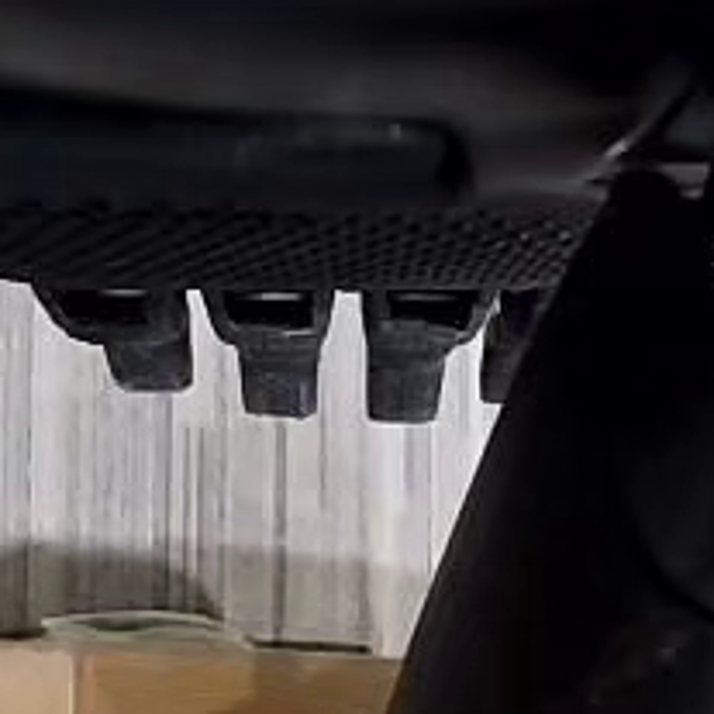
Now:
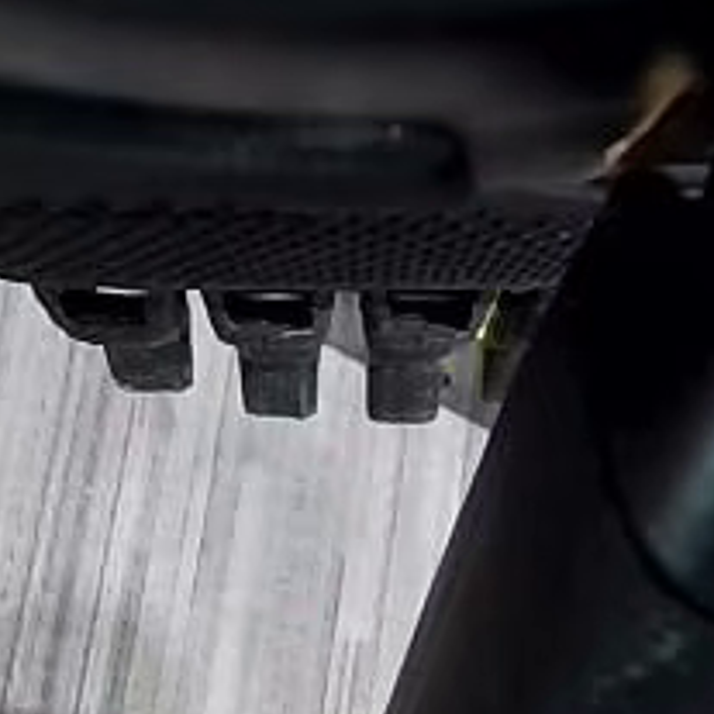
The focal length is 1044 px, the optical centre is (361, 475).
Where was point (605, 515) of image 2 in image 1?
on the gripper
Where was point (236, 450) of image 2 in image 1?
hidden
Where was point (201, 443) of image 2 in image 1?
out of view
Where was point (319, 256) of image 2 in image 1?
on the gripper
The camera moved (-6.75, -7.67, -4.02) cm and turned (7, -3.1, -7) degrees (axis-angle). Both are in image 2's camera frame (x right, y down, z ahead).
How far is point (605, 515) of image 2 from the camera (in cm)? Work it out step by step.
Same point in image 1: it moves with the camera, so can't triangulate
Estimated depth ≈ 6.6 cm
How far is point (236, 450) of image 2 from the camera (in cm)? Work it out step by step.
Same point in image 1: hidden, so can't triangulate
Estimated depth ≈ 70.7 cm
